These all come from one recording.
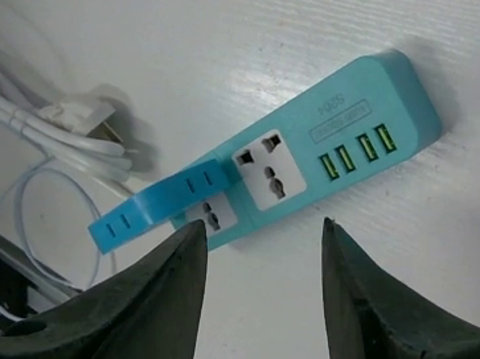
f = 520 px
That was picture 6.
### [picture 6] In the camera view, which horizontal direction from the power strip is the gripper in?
left

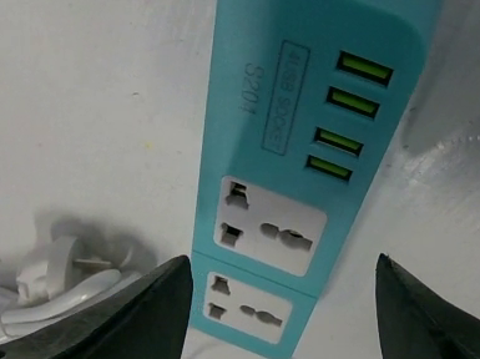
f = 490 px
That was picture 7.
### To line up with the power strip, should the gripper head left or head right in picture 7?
right

